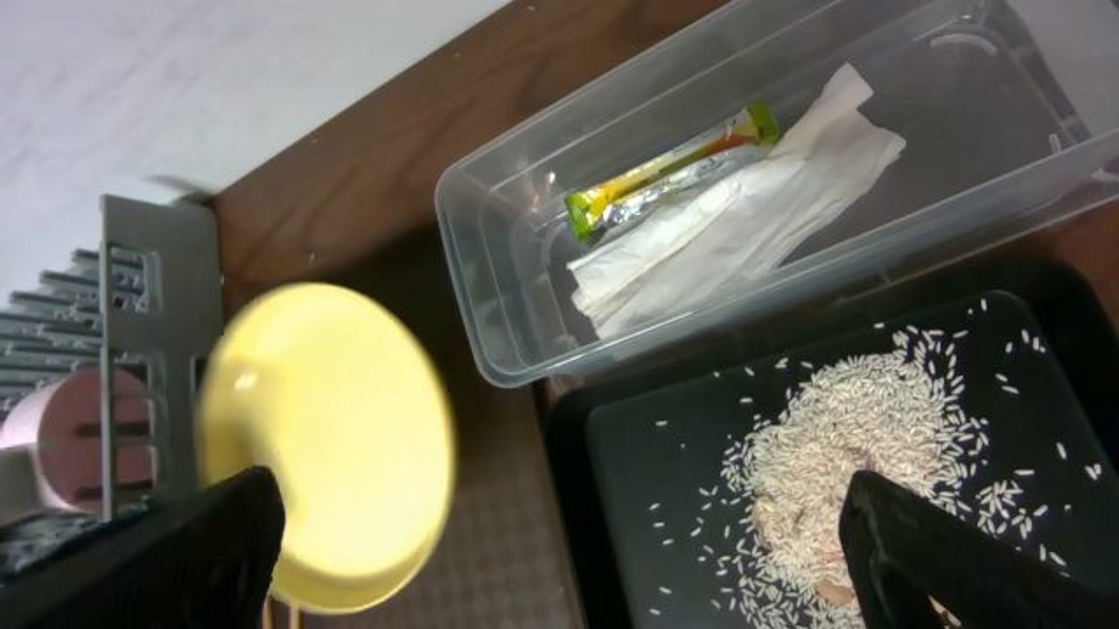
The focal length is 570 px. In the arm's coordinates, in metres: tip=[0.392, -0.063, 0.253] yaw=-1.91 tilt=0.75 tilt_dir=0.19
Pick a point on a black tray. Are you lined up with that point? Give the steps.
Black tray: at (1055, 294)
Going straight down, the gripper lands at: (750, 456)
Error right in the image ≈ 0.147 m
Error up in the image ≈ 0.080 m
Image right, in the arm's axes = (cos(yaw), sin(yaw)) = (cos(-1.91), sin(-1.91)) = (-0.333, -0.943)
Image up, in the arm's axes = (-sin(yaw), cos(yaw)) = (0.943, -0.333)
Move = error right × image right + error up × image up = 0.147 × (-0.333, -0.943) + 0.080 × (0.943, -0.333) = (0.026, -0.165) m
New position = tip + move = (0.392, -0.063) + (0.026, -0.165) = (0.418, -0.228) m
Length of the move = √(0.026² + (-0.165)²) = 0.167 m
Lined up (within 0.02 m)? 0.167 ≥ 0.02, so no
